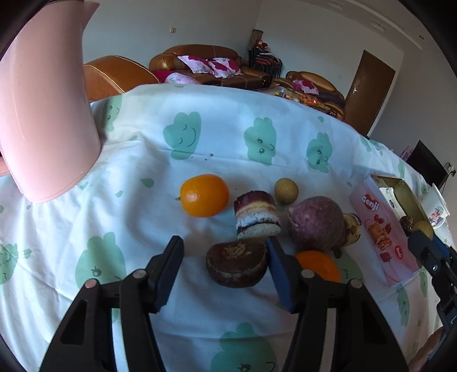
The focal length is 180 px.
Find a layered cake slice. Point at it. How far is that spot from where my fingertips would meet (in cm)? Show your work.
Where the fingertips would meet: at (223, 241), depth: about 13.1 cm
Layered cake slice: at (257, 215), depth: about 12.1 cm
Forward = object depth - fingertip depth = 12.1 - 13.1 = -1.0 cm
Right of the fingertips: about 2.4 cm
Down from the fingertips: about -2.1 cm
Distance = sqrt(forward^2 + right^2 + down^2) = sqrt((-1.0)^2 + 2.4^2 + (-2.1)^2) = 3.3 cm
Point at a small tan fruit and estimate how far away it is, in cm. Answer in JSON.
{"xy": [286, 191], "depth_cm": 16.2}
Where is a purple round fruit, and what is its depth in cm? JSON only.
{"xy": [317, 223], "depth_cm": 11.1}
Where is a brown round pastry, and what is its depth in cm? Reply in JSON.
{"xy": [237, 265], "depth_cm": 9.6}
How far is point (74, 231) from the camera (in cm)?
10.7
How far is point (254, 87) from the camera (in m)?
2.555
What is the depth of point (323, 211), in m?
0.114
